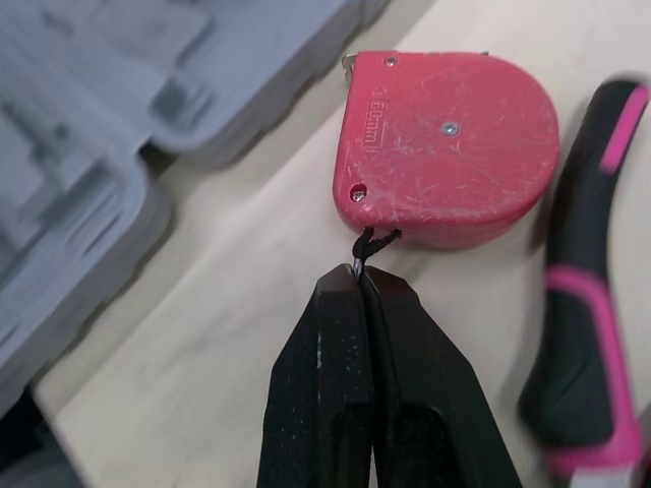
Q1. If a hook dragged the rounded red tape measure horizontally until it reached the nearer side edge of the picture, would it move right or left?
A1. right

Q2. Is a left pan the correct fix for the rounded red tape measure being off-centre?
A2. no

